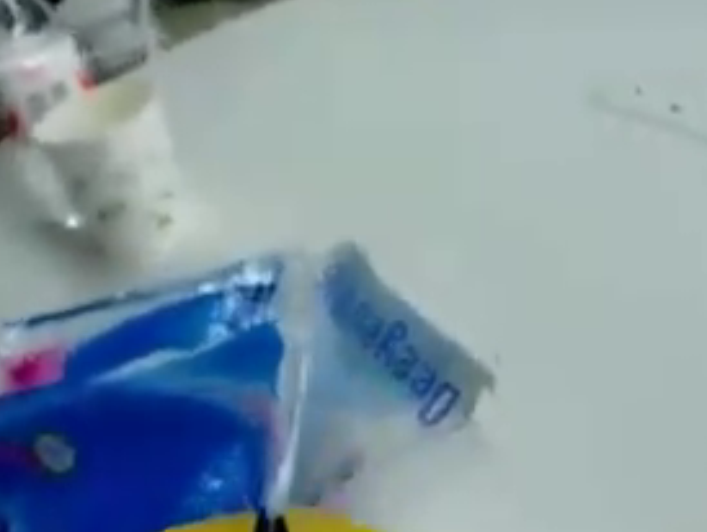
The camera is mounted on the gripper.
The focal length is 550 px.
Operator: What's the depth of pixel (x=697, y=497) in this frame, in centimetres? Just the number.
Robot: 14.4
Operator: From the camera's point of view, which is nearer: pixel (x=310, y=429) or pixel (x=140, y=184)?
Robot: pixel (x=310, y=429)
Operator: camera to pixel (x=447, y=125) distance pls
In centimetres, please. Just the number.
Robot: 34.1
